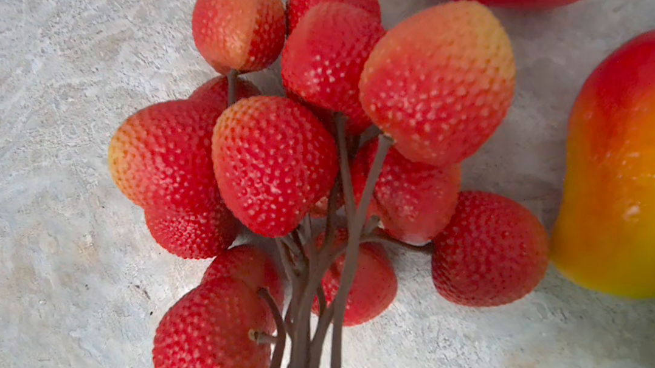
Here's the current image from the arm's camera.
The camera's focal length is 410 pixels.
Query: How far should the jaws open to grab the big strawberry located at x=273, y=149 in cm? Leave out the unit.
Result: 3.8
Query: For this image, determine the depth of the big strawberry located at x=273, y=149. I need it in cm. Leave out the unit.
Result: 11.9
